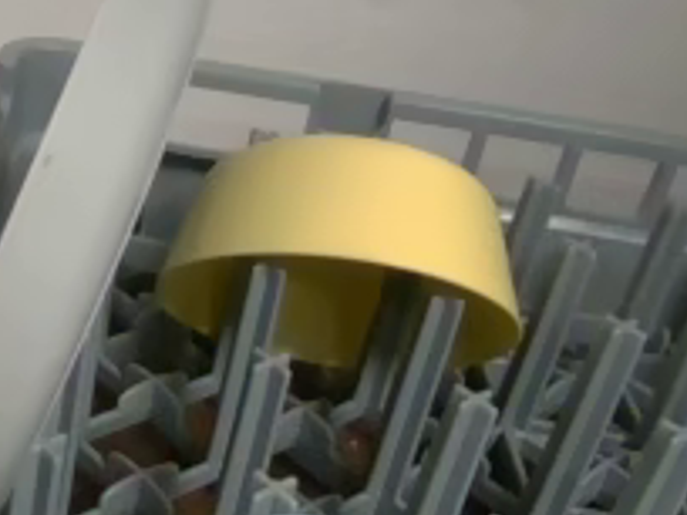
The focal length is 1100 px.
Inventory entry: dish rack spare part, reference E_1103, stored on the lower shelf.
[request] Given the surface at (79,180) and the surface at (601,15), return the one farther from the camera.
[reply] Farther: the surface at (601,15)
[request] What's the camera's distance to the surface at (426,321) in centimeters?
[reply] That's 35.3 centimeters.
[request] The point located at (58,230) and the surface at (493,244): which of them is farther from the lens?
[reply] The surface at (493,244) is further away.
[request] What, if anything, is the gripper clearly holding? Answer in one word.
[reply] Nothing
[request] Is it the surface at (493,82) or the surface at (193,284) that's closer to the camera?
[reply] The surface at (193,284) is closest.
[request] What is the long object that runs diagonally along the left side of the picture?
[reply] It is a smooth, pale white or light grey bar, possibly part of the gripper.
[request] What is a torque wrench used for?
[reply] It is used to tighten a bolt or nut to a specific torque.
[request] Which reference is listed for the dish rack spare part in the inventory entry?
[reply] E_1103
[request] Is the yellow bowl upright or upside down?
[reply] The yellow bowl is upside down.
